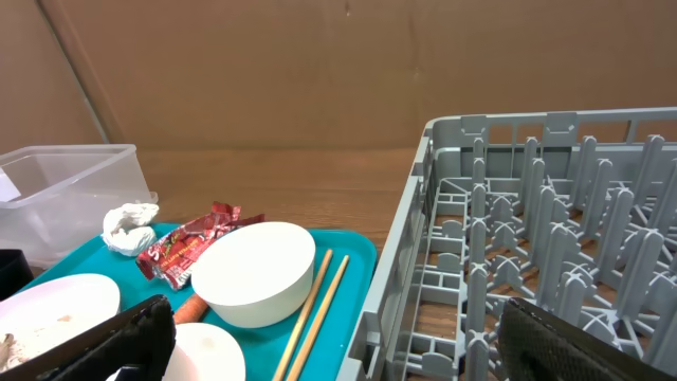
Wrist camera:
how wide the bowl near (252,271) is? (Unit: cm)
Around 11.2 cm.
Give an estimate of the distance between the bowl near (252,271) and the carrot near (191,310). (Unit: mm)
Around 66 mm.
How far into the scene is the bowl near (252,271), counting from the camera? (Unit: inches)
Around 13.0 in.
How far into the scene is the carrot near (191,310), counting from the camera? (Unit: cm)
Around 32.3 cm.
